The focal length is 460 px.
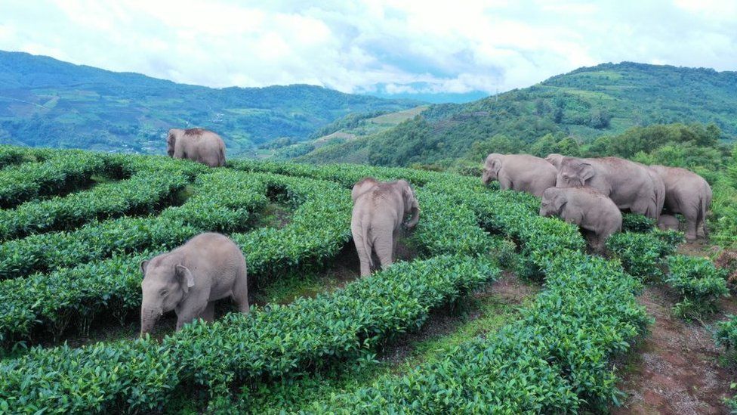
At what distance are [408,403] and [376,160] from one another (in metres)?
64.8

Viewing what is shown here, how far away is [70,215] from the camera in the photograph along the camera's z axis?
10.6m

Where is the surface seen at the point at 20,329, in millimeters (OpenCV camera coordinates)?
(-4604, 1610, 6059)

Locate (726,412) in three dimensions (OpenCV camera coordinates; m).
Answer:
(4.32, 2.47, 5.52)

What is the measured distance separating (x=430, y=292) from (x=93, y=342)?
519 centimetres

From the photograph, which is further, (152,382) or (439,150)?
(439,150)

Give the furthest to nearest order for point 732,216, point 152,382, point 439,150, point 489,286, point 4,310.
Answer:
point 439,150, point 732,216, point 489,286, point 4,310, point 152,382

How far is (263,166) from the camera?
18453 mm

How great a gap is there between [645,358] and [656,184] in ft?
24.8

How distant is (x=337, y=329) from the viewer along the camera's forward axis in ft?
19.5

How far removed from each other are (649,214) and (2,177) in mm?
17785

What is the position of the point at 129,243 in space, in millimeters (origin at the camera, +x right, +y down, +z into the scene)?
(-4603, 698, 8812)

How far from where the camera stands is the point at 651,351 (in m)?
6.95

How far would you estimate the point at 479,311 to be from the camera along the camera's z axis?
8141 mm

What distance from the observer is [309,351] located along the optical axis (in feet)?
18.4

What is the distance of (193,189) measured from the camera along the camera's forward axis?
15023mm

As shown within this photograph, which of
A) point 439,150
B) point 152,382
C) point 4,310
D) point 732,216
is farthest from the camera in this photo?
point 439,150

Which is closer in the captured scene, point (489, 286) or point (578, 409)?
point (578, 409)

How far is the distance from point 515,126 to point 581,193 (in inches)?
2288

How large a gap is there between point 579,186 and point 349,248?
6394 mm

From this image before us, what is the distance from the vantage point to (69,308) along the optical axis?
6.62 meters

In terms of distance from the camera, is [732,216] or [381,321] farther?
[732,216]

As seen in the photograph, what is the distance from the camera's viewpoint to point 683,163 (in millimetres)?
30484
